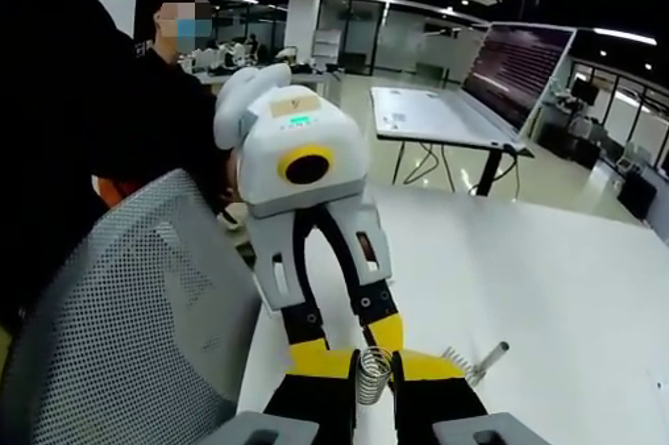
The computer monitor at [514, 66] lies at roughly 43.6 cm from the camera.
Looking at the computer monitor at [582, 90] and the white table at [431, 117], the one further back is the computer monitor.
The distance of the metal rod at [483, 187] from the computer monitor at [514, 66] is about 33.2 cm.
